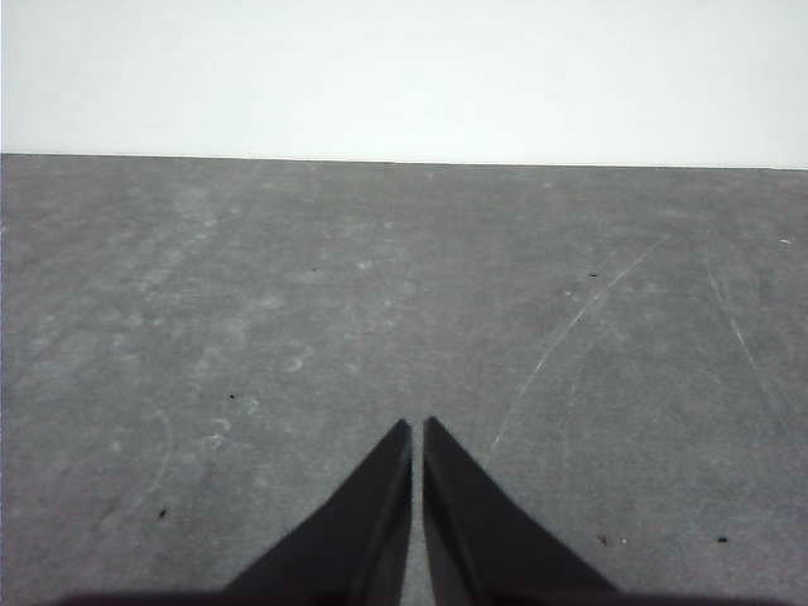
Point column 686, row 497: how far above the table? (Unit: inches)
0.0 in
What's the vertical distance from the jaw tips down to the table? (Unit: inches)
5.0 in
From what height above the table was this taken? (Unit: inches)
8.5 in
